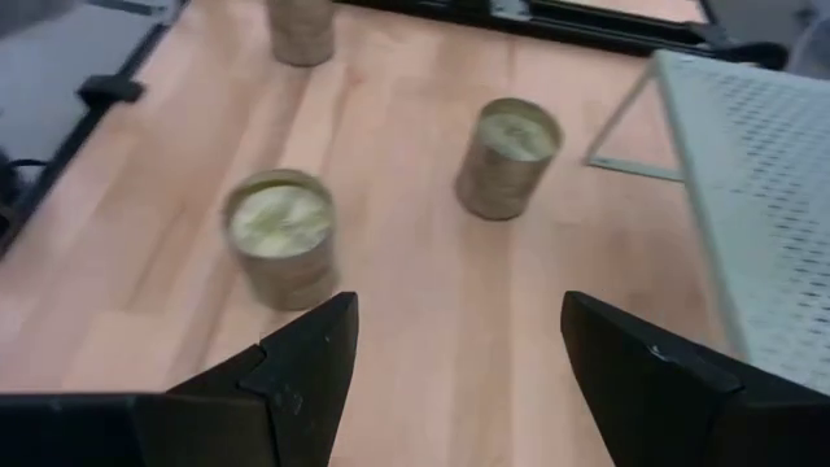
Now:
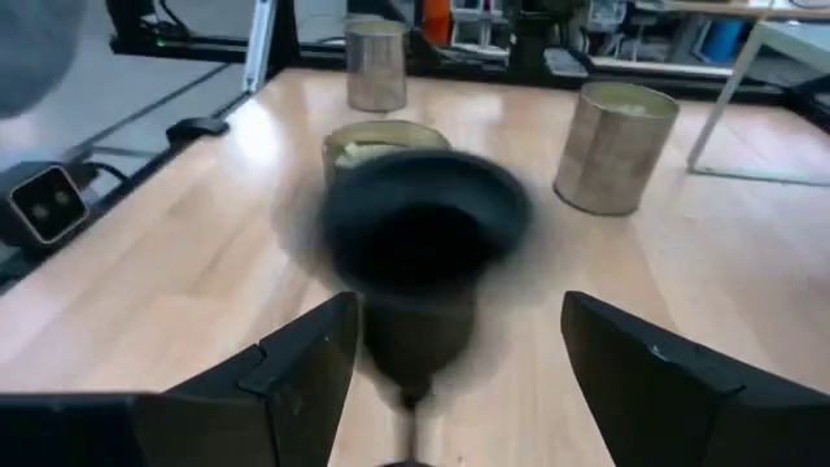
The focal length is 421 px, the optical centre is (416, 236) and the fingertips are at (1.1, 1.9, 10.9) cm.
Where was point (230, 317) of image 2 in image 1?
[163, 335]
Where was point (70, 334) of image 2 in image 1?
[27, 353]
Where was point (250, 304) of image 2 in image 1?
[179, 320]
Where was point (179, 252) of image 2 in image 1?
[113, 260]
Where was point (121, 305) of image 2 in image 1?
[68, 322]
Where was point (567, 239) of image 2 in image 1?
[455, 246]
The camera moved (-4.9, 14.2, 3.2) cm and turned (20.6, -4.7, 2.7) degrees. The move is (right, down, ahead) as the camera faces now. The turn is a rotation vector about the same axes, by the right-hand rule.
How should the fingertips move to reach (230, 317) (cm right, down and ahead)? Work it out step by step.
Match in image 1: (163, 335)
Lens distortion: small
Without the rotation = (163, 335) rotated by (-20.6, 4.7, -2.7) degrees = (179, 522)
Disparity in y = 522 − 317 = 205 px
Pixels from centre = 522 − 236 = 286 px
Depth = (focal length × move down − pixels from centre × move ahead) / disparity = (421 × 14.2 − 286 × 3.2) / 205 = (5978.2 − 915.2) / 205 = 5063 / 205 = 24.7 cm
Right of the camera = (x − centre x) × depth / focal length = (230 − 416) × 24.7 / 421 = -10.9 cm
Down from the camera = (y − centre y) × depth / focal length = (317 − 236) × 24.7 / 421 = 4.8 cm
Offset = (right, down, depth) − fingertips = (-10.9, 4.8, 24.7) − (1.1, 1.9, 10.9) = (-12.0, 2.9, 13.8) cm
Is that point where the fingertips would close? no
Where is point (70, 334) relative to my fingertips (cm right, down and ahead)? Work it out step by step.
Match in image 1: (27, 353)
Lens distortion: small
Without the rotation = (27, 353) rotated by (-20.6, 4.7, -2.7) degrees = (32, 547)
Disparity in y = 547 − 334 = 213 px
Pixels from centre = 547 − 236 = 311 px
Depth = (focal length × move down − pixels from centre × move ahead) / disparity = (421 × 14.2 − 311 × 3.2) / 213 = (5978.2 − 995.2) / 213 = 4983 / 213 = 23.4 cm
Right of the camera ≈ -19.5 cm
Down from the camera ≈ 5.5 cm
Offset = (right, down, depth) − fingertips = (-19.5, 5.5, 23.4) − (1.1, 1.9, 10.9) = (-20.6, 3.6, 12.5) cm
Is that point where the fingertips would close? no
